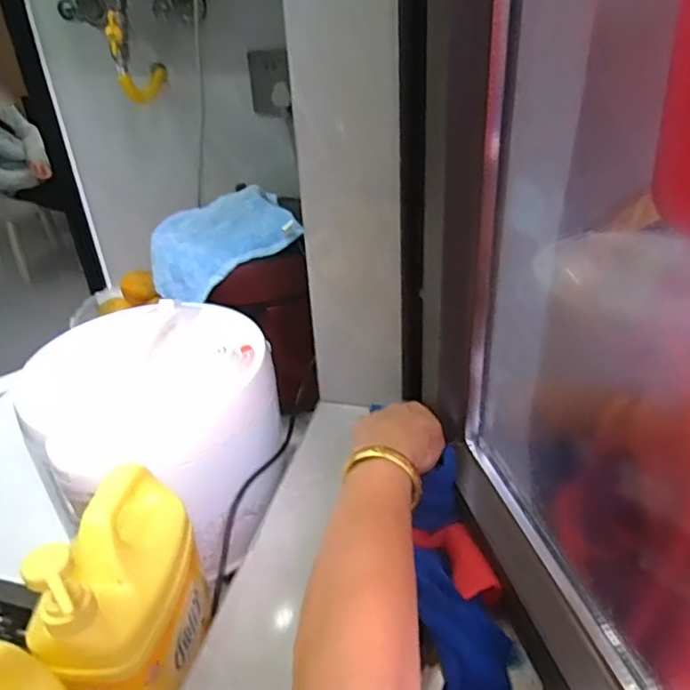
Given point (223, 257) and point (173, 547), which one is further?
point (223, 257)

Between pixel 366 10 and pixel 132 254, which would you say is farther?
pixel 132 254

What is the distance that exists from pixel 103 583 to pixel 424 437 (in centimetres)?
26.7

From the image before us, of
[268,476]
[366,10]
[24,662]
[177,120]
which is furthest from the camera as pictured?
[177,120]

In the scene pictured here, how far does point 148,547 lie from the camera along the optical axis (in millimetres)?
443

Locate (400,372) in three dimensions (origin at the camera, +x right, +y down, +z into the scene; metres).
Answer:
(0.058, 0.028, 0.597)

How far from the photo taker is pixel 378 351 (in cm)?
60.1

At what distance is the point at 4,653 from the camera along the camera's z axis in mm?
352

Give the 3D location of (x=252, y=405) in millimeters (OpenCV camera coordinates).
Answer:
(-94, 61, 575)

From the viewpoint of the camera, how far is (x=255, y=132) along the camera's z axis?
3.013ft

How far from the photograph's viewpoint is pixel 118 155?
1.015m

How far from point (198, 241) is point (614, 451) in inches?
21.57

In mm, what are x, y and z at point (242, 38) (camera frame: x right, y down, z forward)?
(-152, -454, 843)

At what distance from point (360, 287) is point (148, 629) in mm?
348

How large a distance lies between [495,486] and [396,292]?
0.201 meters

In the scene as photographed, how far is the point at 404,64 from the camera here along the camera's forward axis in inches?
17.37

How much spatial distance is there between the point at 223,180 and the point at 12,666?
0.761 m

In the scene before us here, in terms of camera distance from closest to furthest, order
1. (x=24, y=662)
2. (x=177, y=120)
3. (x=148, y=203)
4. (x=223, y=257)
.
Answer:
1. (x=24, y=662)
2. (x=223, y=257)
3. (x=177, y=120)
4. (x=148, y=203)

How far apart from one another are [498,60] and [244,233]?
439mm

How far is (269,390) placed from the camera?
2.019 feet

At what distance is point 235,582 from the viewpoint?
47.9 centimetres

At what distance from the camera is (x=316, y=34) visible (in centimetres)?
46.5

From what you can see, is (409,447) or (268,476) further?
(268,476)
